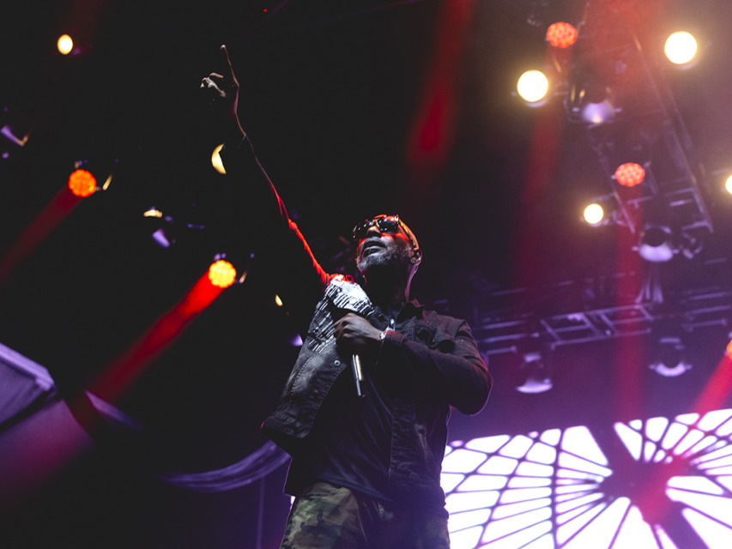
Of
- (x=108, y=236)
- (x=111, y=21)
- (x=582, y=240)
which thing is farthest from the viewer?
(x=582, y=240)

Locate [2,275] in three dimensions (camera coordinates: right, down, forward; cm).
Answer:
(-222, 1, 420)

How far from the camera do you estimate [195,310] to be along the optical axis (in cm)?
595

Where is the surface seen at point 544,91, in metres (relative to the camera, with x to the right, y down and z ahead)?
(1.20, -1.23, 4.61)

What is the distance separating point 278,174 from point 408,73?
1307mm

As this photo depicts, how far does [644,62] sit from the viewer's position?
444 cm

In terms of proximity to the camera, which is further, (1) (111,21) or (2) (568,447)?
(2) (568,447)

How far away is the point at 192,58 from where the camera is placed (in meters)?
4.59

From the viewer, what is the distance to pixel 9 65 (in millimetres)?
3909

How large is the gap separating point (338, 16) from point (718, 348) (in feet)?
13.7

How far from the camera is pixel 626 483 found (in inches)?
216

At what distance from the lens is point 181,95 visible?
4.79 metres

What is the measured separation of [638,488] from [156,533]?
3.96 m

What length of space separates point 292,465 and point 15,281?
3.51 meters

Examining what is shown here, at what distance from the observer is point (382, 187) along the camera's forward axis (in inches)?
239

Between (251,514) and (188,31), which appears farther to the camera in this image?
(251,514)

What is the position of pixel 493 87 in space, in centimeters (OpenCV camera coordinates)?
(103, -152, 556)

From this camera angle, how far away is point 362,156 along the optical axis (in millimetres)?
5797

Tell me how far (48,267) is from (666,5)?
15.4 ft

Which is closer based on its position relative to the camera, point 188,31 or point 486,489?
point 188,31

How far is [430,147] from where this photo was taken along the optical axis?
19.5 feet

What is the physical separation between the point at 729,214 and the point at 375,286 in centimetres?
490

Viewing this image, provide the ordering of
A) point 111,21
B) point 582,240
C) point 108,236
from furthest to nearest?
point 582,240, point 108,236, point 111,21
